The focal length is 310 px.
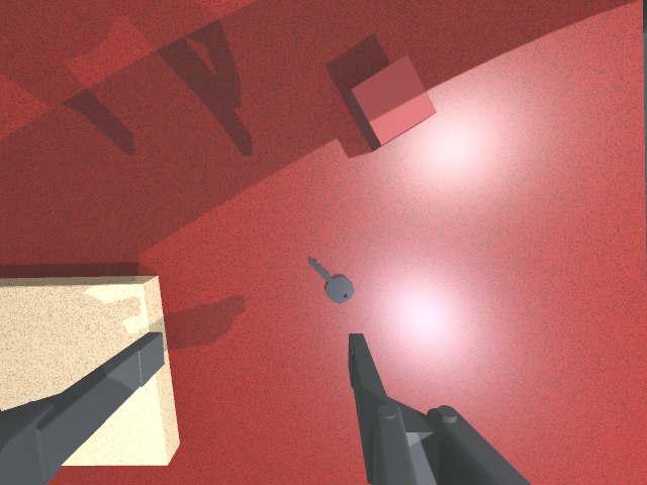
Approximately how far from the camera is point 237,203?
0.28 m

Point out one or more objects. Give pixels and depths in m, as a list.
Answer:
- box (78, 341): 0.280 m
- key (335, 284): 0.291 m
- block (389, 103): 0.221 m

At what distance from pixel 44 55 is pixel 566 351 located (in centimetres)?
54.7

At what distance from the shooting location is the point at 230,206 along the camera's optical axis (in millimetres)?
282

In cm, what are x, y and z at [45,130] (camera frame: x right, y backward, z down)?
(-24.5, -27.2, -9.9)

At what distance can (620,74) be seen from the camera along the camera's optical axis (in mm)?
256

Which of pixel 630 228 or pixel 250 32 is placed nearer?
pixel 250 32

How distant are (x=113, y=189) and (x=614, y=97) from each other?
44.4cm

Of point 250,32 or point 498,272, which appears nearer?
point 250,32

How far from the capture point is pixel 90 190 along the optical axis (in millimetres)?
281

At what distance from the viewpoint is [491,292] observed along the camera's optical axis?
293mm

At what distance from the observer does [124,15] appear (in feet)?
0.83

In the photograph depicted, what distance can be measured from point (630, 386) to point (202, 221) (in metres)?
0.45

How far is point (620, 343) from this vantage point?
30.1 cm

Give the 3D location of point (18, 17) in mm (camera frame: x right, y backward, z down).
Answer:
(-253, -255, -187)

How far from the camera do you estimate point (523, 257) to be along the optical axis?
0.940ft

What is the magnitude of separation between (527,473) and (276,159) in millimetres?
419
